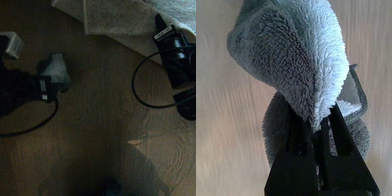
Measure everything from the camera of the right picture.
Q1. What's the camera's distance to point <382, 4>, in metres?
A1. 0.264 metres

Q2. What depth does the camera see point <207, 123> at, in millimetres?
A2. 304 millimetres

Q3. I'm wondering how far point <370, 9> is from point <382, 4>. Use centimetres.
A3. 1.7 centimetres

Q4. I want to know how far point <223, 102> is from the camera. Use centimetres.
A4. 29.2 centimetres

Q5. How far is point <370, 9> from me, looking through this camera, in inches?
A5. 10.4 inches

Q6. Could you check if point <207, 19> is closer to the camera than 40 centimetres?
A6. yes

